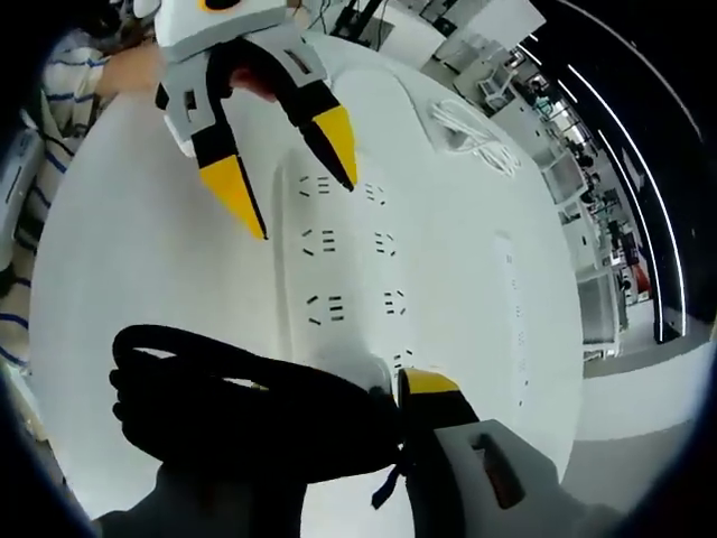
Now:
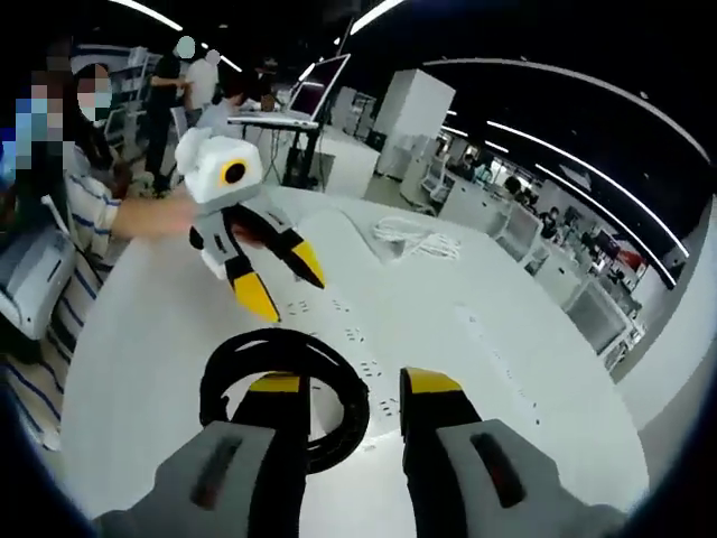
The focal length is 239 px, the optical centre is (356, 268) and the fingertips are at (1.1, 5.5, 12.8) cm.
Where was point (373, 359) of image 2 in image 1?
[400, 288]
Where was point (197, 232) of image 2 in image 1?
[164, 89]
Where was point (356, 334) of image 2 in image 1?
[387, 244]
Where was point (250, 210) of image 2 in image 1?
[259, 47]
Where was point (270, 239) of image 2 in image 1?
[285, 94]
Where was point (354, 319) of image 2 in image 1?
[388, 220]
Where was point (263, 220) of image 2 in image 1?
[279, 63]
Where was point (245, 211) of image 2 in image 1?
[253, 48]
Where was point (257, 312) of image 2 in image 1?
[240, 217]
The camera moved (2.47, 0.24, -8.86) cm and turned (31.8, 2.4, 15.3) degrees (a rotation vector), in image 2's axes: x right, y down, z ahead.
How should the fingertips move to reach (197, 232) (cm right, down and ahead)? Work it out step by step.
In image 1: (164, 89)
Lens distortion: too large to triangulate
Depth by eye ~ 19.2 cm
Right of the camera ~ -15.4 cm
Down from the camera ~ -3.5 cm
From the fingertips = (right, down, depth) - fingertips = (-15.4, -3.5, 19.2) - (1.1, 5.5, 12.8) = (-16.5, -9.0, 6.4) cm
Between the fingers? no
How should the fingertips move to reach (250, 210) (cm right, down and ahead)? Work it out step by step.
In image 1: (259, 47)
Lens distortion: too large to triangulate
Depth by eye ~ 22.9 cm
Right of the camera ~ -11.2 cm
Down from the camera ~ -6.2 cm
From the fingertips = (right, down, depth) - fingertips = (-11.2, -6.2, 22.9) - (1.1, 5.5, 12.8) = (-12.3, -11.7, 10.1) cm
Between the fingers? no
